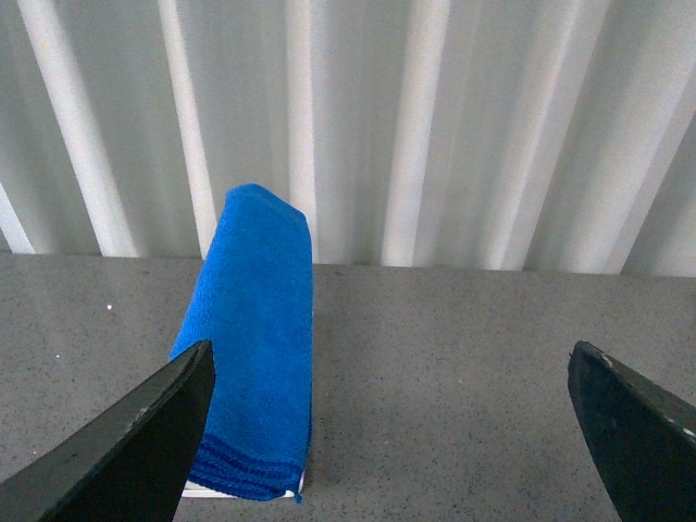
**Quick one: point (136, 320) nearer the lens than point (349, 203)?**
Yes.

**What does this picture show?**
A blue towel is draped over a mostly hidden object on a grey surface, with a pale curtain behind it and two dark gripper fingers at the sides.

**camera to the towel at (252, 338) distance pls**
11.5 inches.

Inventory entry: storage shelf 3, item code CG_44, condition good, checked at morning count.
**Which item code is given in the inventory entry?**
The item code is CG_44.

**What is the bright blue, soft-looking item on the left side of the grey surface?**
It is a towel.

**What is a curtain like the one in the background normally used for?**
Blocking light or giving privacy

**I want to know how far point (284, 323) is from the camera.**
12.7 inches.

